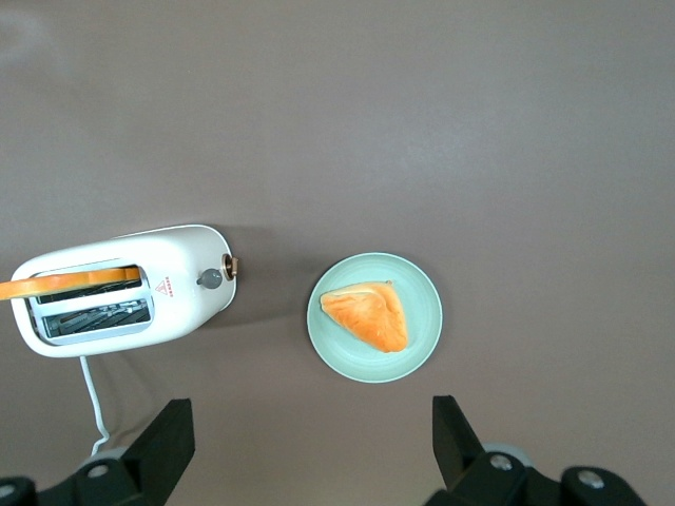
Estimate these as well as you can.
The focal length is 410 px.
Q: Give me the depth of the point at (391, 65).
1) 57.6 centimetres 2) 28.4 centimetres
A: 1
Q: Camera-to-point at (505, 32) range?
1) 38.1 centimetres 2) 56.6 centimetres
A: 2
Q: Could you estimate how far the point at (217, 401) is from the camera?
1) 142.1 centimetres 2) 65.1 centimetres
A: 2
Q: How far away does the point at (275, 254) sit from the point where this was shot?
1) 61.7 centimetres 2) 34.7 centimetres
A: 1
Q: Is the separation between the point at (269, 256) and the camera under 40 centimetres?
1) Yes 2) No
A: 2
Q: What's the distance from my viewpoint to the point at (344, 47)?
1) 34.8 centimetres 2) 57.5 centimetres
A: 2
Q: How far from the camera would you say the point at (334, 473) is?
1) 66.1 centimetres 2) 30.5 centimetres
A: 1
